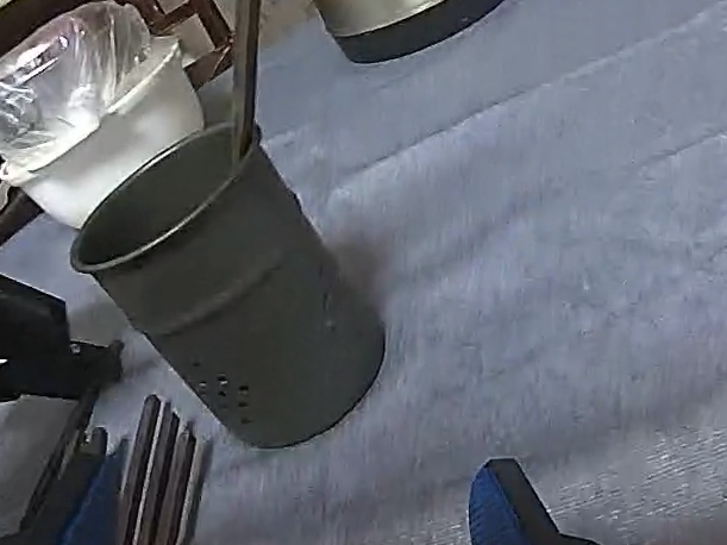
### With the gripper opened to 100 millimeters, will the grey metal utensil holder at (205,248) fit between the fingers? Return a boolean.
true

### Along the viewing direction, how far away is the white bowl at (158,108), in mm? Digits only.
538

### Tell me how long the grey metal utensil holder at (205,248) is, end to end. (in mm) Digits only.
122

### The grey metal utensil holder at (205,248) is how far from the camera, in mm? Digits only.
227

